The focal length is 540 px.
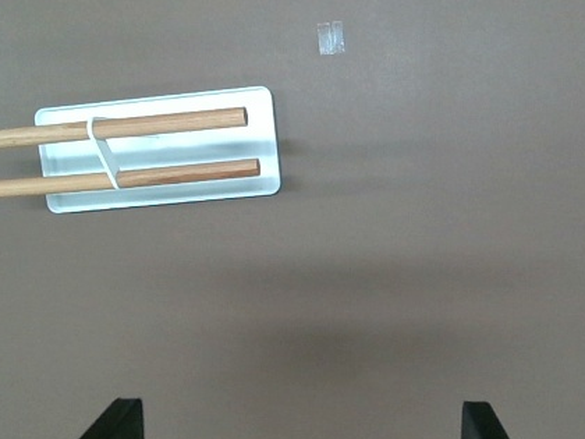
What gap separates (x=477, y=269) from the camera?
20.72 inches

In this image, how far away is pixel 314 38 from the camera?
52.1 centimetres

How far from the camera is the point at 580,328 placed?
51.9 centimetres

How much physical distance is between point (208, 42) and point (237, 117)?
0.553 feet

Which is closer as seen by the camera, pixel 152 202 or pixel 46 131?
pixel 46 131

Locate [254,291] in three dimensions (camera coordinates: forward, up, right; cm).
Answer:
(56.0, -7.4, -3.8)

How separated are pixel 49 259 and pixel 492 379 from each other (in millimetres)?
474

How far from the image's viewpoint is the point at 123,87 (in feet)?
1.811

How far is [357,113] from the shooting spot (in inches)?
20.63

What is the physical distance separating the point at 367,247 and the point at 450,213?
89 millimetres

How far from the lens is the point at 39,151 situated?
0.563m

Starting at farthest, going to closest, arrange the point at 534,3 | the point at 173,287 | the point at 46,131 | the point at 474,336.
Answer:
the point at 173,287 → the point at 474,336 → the point at 534,3 → the point at 46,131

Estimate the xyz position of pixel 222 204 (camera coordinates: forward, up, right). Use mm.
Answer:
(553, 16, -70)

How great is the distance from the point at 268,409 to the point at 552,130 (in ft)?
1.323

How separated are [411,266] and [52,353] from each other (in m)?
0.390

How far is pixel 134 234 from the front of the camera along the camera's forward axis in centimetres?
56.9

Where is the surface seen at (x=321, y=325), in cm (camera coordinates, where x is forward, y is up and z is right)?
(55.5, -10.8, 3.0)

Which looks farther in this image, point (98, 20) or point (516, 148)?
point (98, 20)

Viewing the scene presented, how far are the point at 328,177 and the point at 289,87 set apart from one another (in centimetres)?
9.7

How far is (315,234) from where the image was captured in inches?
21.42

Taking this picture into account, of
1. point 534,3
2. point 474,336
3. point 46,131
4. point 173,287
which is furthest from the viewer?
point 173,287

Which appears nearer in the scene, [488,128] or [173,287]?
[488,128]

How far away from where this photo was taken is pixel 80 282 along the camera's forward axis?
1.914 ft
